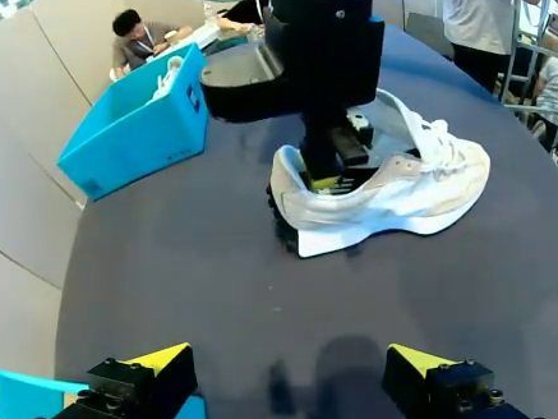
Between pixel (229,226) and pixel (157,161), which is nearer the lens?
Pixel (229,226)
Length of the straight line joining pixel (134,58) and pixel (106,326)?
~84.1 inches
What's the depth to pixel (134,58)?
~66.0 inches
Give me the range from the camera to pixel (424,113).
~16.8 inches
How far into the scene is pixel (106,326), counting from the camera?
~12.6 inches
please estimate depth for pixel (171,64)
~23.2 inches
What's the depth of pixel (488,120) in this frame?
~15.2 inches
